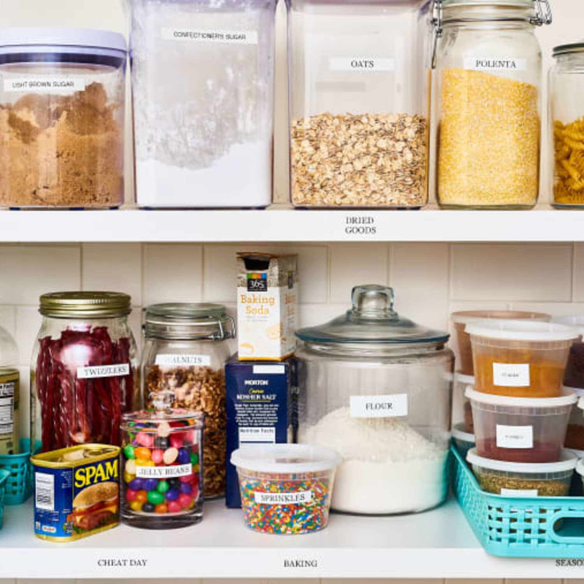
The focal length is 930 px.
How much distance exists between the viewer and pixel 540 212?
1168mm

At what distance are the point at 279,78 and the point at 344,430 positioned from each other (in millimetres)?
580

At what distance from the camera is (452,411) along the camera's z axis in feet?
4.99

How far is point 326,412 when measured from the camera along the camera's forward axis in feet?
4.39

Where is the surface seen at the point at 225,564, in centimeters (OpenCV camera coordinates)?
(-8, 35, 117)

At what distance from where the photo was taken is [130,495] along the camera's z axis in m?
1.26

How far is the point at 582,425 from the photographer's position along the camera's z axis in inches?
51.3

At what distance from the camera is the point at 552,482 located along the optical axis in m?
1.22

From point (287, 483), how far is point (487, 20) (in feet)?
2.16

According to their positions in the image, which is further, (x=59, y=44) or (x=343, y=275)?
(x=343, y=275)

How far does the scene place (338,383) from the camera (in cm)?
133

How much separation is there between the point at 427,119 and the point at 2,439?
0.79 metres

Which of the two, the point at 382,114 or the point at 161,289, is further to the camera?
the point at 161,289

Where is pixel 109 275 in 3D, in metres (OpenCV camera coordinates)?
(-0.30, -0.03, 1.54)

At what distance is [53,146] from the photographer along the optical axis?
1.17m

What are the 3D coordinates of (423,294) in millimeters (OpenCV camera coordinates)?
(218, 4, 1533)

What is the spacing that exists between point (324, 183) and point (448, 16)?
0.93 feet

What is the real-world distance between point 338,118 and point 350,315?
31 centimetres

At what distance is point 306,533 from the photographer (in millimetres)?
1231

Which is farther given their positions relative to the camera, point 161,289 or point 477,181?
point 161,289

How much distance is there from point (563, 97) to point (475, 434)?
0.48 meters
